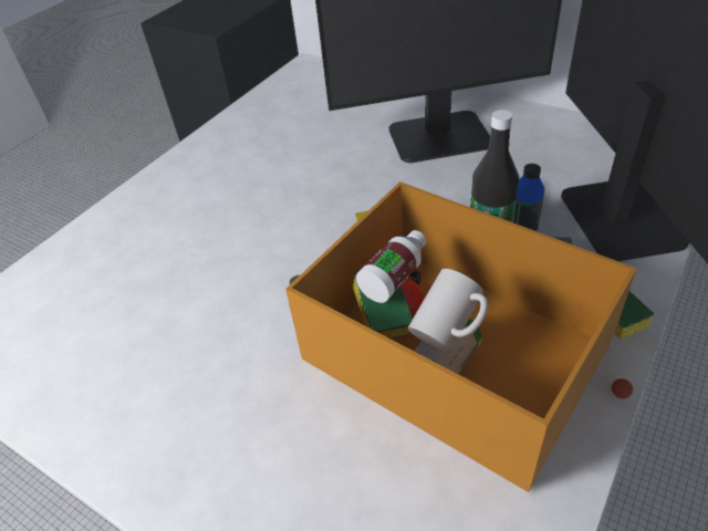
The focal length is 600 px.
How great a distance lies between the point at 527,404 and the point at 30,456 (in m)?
0.749

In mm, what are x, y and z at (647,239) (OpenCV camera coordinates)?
(544, -48, 1112)

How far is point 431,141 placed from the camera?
140.0 cm

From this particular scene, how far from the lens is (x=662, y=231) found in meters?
1.124

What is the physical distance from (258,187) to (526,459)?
33.00 inches

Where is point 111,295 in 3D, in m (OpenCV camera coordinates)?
(-0.458, 0.057, 1.133)

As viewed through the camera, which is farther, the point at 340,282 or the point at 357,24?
the point at 357,24

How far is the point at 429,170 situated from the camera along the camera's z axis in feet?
4.378

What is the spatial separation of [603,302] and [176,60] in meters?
1.969

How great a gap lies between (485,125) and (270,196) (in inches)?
21.59

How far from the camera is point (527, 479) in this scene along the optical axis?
785 millimetres

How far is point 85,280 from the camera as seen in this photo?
3.837ft

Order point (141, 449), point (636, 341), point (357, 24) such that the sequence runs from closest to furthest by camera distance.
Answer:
point (141, 449) < point (636, 341) < point (357, 24)

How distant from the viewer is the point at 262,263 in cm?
116.3

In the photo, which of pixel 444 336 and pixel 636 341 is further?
pixel 636 341

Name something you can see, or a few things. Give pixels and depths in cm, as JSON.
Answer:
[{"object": "monitor", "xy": [431, 61], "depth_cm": 128.4}, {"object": "ball", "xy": [622, 388], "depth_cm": 87.4}, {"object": "bottle", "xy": [529, 198], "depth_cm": 108.5}, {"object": "mug", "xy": [448, 310], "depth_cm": 83.8}]

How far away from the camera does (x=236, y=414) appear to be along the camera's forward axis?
3.040 feet

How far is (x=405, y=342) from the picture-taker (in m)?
0.996
